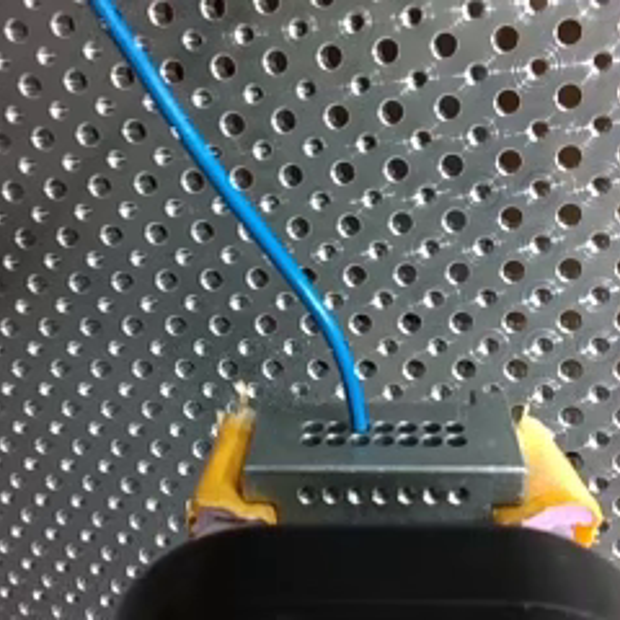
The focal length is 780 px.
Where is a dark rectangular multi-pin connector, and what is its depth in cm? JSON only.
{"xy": [386, 448], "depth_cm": 11.4}
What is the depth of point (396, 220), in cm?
29.2
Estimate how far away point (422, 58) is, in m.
0.26
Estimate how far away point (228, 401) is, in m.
0.34
